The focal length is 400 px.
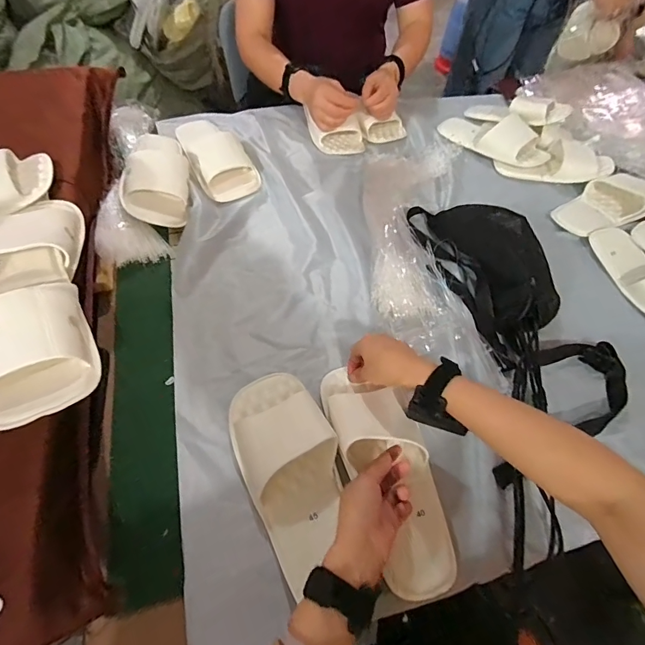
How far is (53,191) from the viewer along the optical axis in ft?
1.97

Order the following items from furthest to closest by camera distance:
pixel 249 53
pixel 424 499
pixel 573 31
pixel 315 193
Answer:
pixel 573 31 → pixel 249 53 → pixel 315 193 → pixel 424 499

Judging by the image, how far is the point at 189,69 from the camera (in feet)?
5.70

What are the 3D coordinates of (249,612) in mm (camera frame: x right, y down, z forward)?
(-74, 293, 408)

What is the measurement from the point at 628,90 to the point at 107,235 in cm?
131.3

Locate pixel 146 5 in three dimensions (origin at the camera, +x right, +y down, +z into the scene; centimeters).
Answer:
(-74.0, -133.3, 170.5)

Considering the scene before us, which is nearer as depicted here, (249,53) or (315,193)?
(315,193)

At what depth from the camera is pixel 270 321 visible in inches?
23.91

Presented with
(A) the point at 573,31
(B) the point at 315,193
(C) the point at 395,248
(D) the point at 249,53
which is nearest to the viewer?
(C) the point at 395,248

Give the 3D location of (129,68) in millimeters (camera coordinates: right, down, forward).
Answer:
(-841, -1105, 1761)

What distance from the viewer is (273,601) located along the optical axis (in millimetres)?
415

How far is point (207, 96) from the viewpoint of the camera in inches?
71.35

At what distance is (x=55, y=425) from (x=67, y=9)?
1.97m

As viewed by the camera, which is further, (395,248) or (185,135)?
(185,135)

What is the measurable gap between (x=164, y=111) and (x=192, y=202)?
139.0 centimetres

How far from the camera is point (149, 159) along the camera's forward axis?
2.372ft

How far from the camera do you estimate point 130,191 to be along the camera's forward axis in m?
0.68

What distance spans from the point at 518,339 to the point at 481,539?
27.3 cm

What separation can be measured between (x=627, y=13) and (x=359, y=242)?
1.18 meters

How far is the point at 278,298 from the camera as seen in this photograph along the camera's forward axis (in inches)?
24.82

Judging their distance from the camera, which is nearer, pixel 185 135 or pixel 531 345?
pixel 531 345

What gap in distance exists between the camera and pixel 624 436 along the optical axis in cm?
54.0

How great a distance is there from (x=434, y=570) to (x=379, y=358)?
228 millimetres
